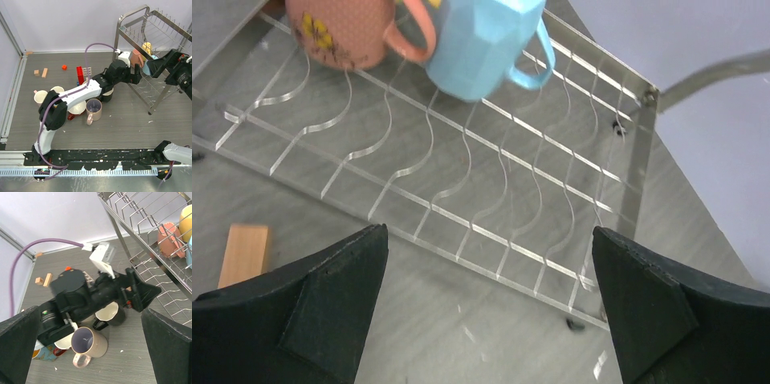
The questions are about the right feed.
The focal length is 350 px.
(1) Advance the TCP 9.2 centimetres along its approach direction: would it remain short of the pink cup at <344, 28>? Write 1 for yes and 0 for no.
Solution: 1
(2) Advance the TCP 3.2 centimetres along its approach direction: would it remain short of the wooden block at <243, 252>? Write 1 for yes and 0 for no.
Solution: 1
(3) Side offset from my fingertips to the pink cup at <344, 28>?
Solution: 11.2 centimetres left
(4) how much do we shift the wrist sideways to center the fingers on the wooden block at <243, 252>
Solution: 18.1 centimetres left
